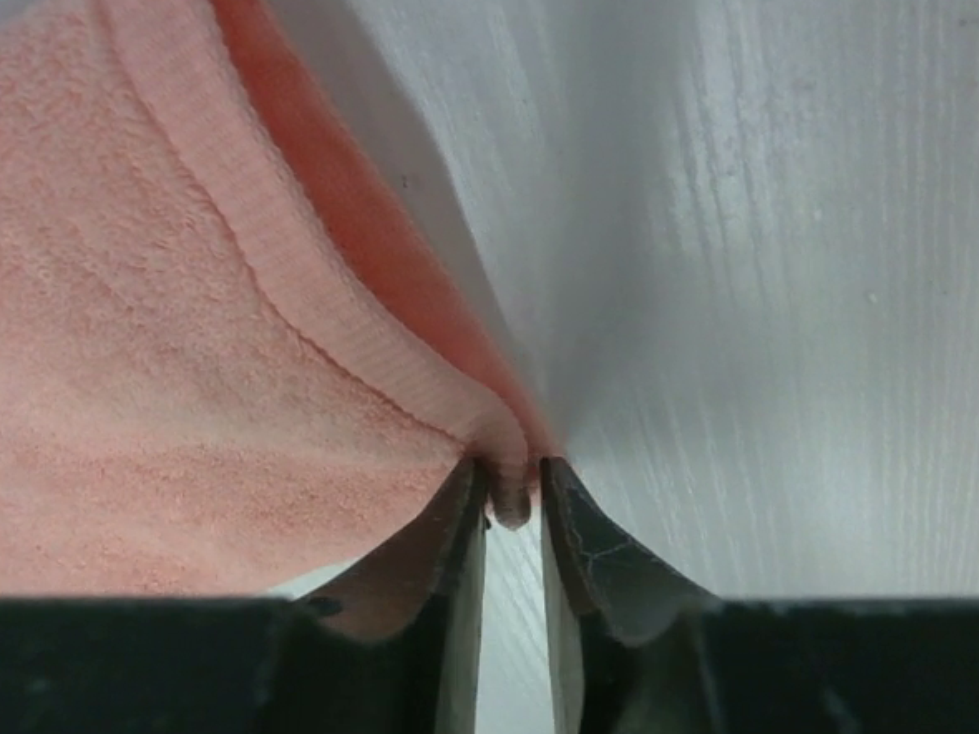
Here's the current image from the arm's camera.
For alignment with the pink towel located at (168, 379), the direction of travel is left.
